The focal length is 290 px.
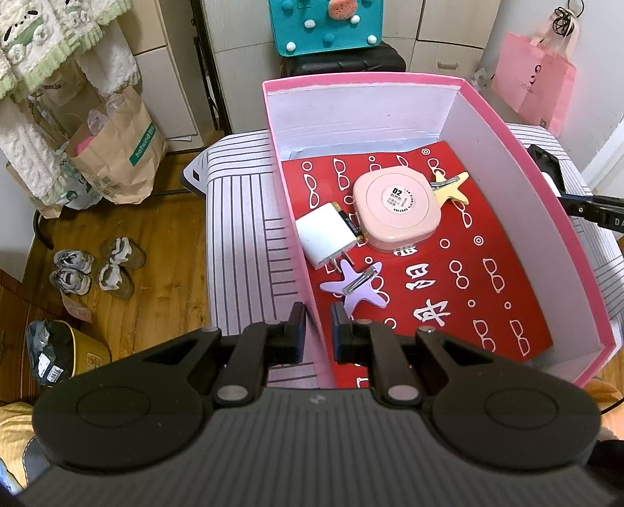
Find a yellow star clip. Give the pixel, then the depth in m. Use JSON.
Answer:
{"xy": [449, 187], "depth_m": 0.268}

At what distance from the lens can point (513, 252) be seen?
9.25 inches

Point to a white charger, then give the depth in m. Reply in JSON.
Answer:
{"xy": [326, 234], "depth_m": 0.244}

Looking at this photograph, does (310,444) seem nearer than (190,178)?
Yes

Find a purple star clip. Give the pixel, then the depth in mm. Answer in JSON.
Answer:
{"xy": [359, 287], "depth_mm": 234}

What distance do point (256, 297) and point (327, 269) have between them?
2.57 inches

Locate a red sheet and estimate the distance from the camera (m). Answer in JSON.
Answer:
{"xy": [449, 273], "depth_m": 0.239}

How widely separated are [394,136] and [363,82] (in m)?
0.09

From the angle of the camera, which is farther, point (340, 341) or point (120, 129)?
point (120, 129)

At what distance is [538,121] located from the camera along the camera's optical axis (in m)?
0.67

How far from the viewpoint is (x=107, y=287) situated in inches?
34.10

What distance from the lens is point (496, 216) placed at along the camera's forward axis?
254 mm

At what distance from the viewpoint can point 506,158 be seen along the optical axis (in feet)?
0.72

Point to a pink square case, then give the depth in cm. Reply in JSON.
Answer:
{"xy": [398, 207], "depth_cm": 24.7}

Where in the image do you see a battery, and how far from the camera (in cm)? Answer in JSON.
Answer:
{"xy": [346, 229], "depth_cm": 24.7}

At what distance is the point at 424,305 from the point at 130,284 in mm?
1052

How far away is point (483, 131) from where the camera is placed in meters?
0.24

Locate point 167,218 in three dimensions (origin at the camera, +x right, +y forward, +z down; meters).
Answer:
(-0.600, 1.075, -0.091)

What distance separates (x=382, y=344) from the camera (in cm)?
8.2

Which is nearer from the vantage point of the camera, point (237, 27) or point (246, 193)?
point (246, 193)

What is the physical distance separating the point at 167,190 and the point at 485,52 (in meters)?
1.48

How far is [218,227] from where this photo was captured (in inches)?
10.71

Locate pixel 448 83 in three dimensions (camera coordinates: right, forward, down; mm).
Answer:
(137, 246, -163)
